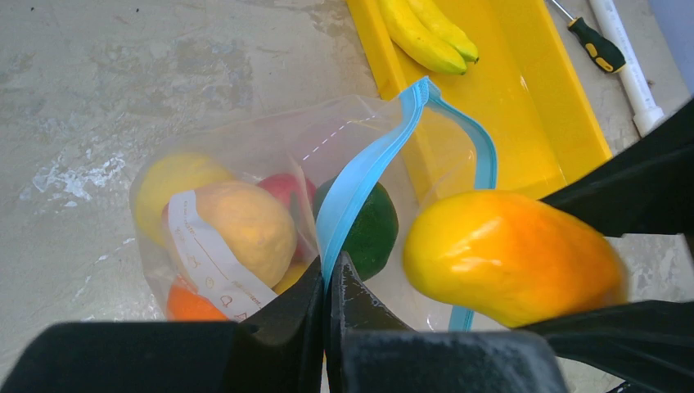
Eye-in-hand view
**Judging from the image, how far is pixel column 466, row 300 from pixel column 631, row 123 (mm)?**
approximately 562 millimeters

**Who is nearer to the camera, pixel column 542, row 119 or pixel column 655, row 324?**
pixel column 655, row 324

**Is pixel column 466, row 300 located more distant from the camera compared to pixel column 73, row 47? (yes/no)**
no

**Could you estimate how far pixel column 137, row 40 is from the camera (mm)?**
approximately 339 millimeters

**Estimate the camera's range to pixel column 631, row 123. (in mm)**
approximately 527 millimeters

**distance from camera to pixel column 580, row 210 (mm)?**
approximately 164 millimeters

